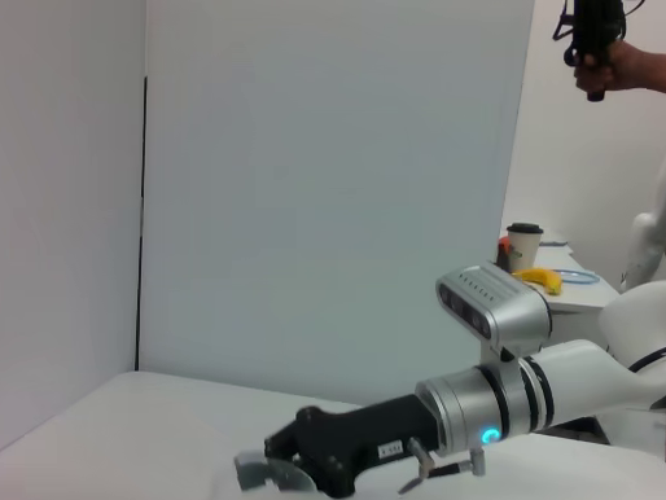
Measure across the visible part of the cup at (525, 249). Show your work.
Actual span ≈ 11.5 cm
Edges: (524, 224), (527, 269)
Span in pixels = √((527 − 524)² + (269 − 224)²) = 45 px
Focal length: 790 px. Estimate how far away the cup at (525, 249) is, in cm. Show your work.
Distance from the camera = focal length × actual span ÷ span in pixels = 790 × 11.5 ÷ 45 = 201.9 cm
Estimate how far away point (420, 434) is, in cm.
54.8
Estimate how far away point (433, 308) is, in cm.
85.3
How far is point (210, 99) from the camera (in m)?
0.853
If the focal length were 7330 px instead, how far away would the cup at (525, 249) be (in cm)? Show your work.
Distance from the camera = focal length × actual span ÷ span in pixels = 7330 × 11.5 ÷ 45 = 1873.2 cm
